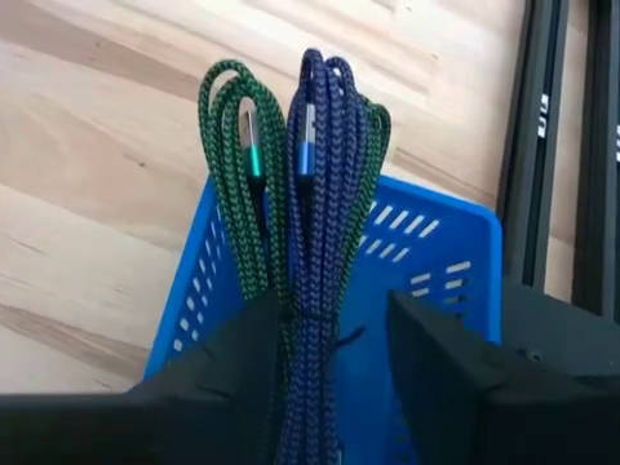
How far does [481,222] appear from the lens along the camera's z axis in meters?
0.165

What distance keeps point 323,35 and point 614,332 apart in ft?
0.720

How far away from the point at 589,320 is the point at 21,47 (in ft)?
0.999

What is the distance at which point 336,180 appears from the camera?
0.116 meters

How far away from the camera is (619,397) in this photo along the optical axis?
0.041m

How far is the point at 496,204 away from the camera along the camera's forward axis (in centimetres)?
23.9

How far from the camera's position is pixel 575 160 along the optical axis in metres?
0.270

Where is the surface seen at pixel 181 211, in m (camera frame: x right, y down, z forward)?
(-0.060, -0.010, 0.192)

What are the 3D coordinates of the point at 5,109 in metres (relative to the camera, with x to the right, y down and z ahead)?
(-0.140, -0.057, 0.187)

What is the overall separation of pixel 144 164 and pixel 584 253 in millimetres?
240

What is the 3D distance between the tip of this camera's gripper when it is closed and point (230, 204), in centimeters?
4.5

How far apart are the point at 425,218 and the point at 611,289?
12.2 centimetres

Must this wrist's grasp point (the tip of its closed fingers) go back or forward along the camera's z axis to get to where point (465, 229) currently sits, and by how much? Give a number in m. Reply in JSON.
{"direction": "forward", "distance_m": 0.060}

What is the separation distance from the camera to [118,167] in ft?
0.628

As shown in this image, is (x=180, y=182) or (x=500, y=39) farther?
(x=500, y=39)

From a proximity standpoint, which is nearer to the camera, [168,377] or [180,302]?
[168,377]

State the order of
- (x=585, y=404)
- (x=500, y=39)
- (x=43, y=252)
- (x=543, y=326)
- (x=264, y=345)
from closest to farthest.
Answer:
(x=585, y=404), (x=264, y=345), (x=43, y=252), (x=543, y=326), (x=500, y=39)

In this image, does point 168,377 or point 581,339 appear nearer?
point 168,377

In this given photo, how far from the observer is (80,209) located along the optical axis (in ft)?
0.592

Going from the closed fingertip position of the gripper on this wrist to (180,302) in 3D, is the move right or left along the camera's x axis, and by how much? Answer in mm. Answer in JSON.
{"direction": "left", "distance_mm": 45}

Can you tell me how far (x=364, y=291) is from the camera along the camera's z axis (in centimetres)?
20.0

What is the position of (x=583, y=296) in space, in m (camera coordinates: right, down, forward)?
(0.146, 0.034, 0.228)

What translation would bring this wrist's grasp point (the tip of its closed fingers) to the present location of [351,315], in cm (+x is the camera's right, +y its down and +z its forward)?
(1.3, 2.0, 8.6)

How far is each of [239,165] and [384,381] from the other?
121mm

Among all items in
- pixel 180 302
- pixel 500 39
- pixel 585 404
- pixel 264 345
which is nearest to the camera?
pixel 585 404

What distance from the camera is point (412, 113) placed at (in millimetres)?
247
